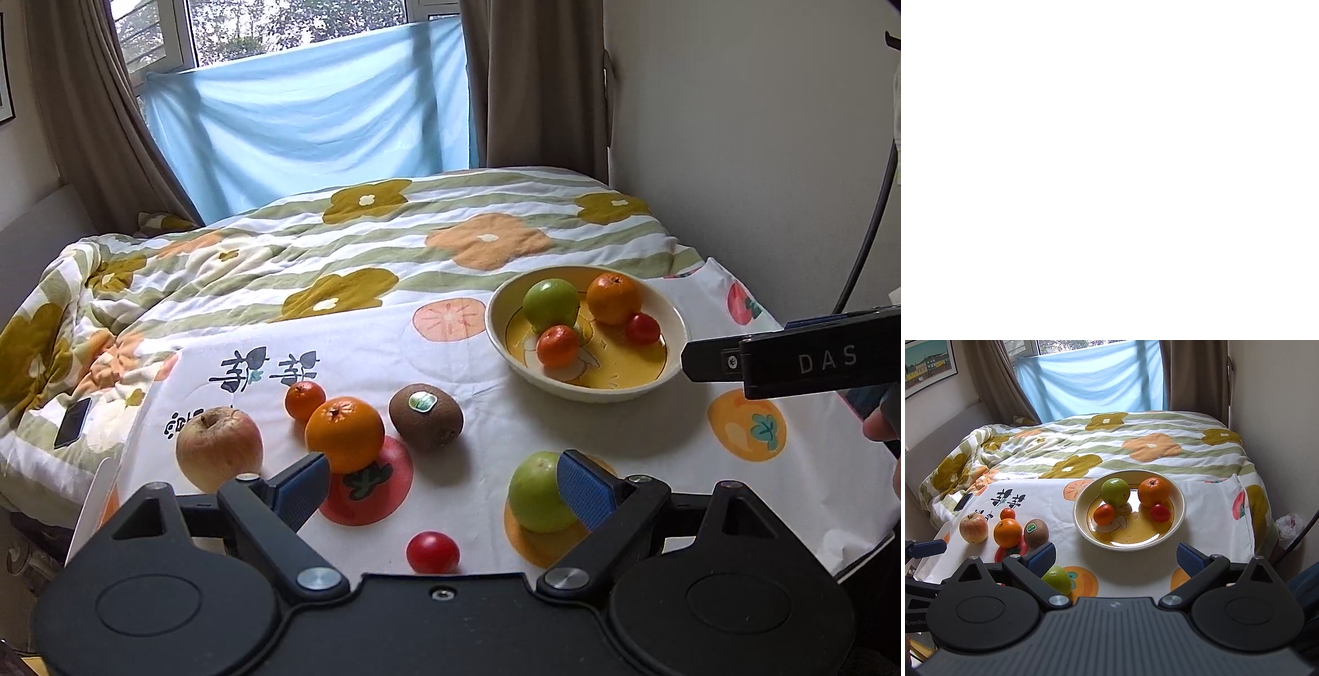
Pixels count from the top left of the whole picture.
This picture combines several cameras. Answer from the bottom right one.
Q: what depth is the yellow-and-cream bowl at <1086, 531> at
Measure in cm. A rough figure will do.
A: Close to 32 cm.
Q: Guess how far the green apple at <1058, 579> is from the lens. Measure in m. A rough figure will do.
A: I'd estimate 0.24 m.
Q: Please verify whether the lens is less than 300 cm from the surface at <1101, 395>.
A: Yep
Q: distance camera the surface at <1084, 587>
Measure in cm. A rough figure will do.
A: I'd estimate 27 cm.
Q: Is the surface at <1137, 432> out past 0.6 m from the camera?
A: Yep
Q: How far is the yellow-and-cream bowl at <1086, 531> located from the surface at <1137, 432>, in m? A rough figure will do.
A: I get 0.87 m.
